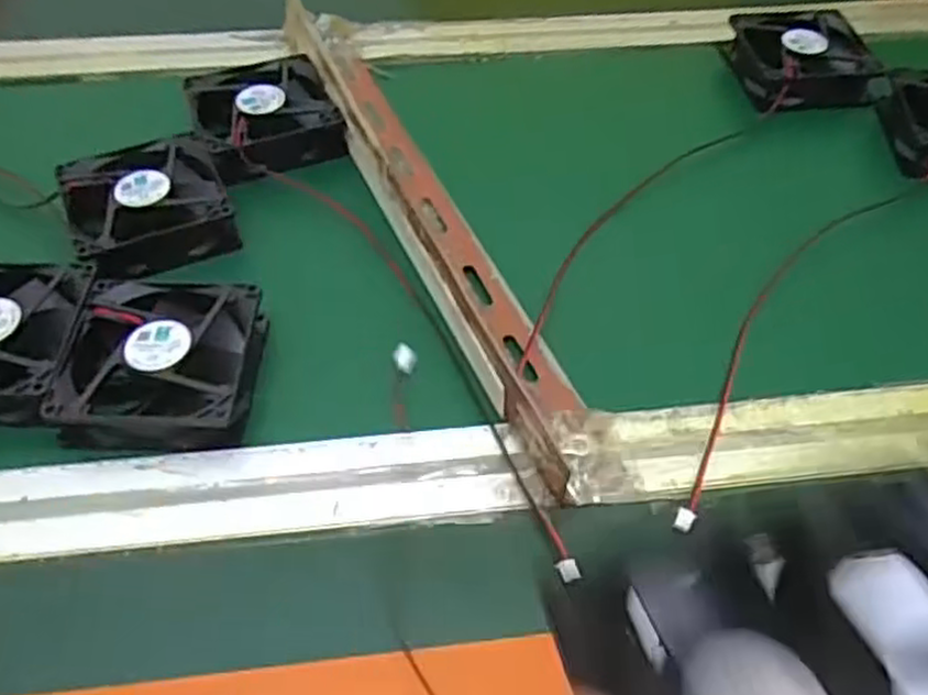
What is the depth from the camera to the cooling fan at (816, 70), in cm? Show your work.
Edge pixels: (730, 68), (878, 60)
True size across the view ≈ 9.7 cm
Apparent size = √((878 - 730)² + (68 - 60)²) = 148 px
Focal length ≈ 820 px
Distance from the camera = focal length × true size / apparent size = 820 × 9.7 / 148 = 53.7 cm
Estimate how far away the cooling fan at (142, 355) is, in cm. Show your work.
Edge pixels: (51, 383), (256, 382)
True size across the view ≈ 9.4 cm
Apparent size = √((256 - 51)² + (383 - 382)²) = 205 px
Distance from the camera = focal length × true size / apparent size = 820 × 9.4 / 205 = 37.6 cm
